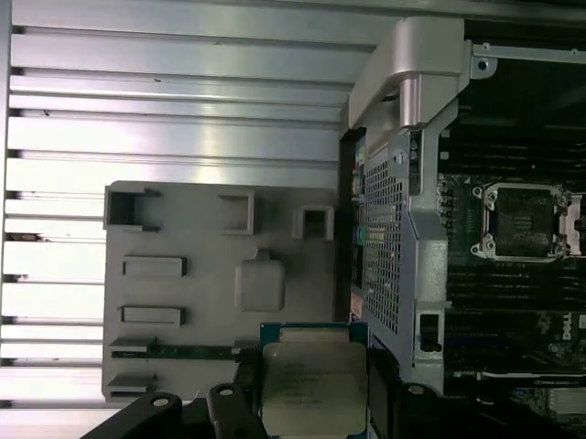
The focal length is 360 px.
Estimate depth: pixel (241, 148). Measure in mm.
About 349 millimeters
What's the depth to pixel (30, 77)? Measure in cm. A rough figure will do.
About 34 centimeters
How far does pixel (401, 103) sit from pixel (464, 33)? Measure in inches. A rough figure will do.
About 2 inches
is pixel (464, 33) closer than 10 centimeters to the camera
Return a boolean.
False
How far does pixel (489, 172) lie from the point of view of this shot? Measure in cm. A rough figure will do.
About 35 centimeters
